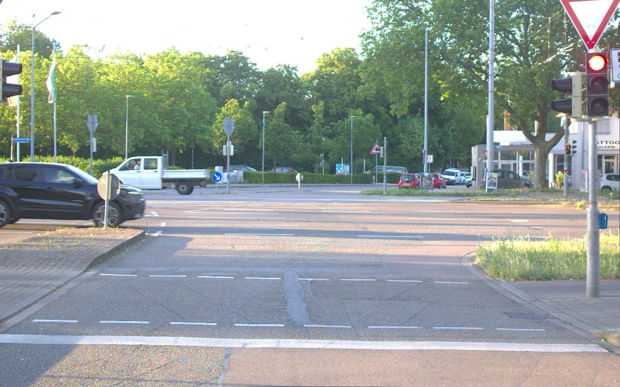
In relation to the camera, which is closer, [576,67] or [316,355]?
[316,355]

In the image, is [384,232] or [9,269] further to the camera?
[384,232]

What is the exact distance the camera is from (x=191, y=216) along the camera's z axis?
101 feet

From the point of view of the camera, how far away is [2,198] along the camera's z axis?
25551 millimetres

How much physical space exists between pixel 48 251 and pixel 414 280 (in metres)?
6.11

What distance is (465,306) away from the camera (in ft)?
44.9

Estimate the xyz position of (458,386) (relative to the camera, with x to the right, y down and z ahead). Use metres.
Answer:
(1.13, 1.47, 8.29)

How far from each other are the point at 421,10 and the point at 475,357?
2078 inches

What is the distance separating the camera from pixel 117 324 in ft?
36.9

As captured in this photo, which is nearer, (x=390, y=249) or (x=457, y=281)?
(x=457, y=281)

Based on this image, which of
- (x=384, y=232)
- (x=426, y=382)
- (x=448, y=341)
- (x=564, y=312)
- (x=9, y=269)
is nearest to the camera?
(x=426, y=382)

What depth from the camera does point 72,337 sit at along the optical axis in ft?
33.7

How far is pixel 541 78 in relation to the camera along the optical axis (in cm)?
6297

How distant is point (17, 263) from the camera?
16.6 metres

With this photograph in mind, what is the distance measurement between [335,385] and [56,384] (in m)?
2.06

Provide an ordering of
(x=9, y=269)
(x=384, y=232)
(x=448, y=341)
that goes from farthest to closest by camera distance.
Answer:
(x=384, y=232) → (x=9, y=269) → (x=448, y=341)

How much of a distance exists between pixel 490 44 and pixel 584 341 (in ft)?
180

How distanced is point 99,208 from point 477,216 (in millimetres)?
12009

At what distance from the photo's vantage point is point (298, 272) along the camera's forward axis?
1668 cm

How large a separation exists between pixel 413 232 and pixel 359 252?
5.76m

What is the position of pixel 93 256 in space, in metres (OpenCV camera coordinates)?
(-3.34, 1.04, 17.24)

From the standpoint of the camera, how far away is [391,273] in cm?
1714

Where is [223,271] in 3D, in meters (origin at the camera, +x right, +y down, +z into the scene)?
(-1.28, 1.23, 16.77)
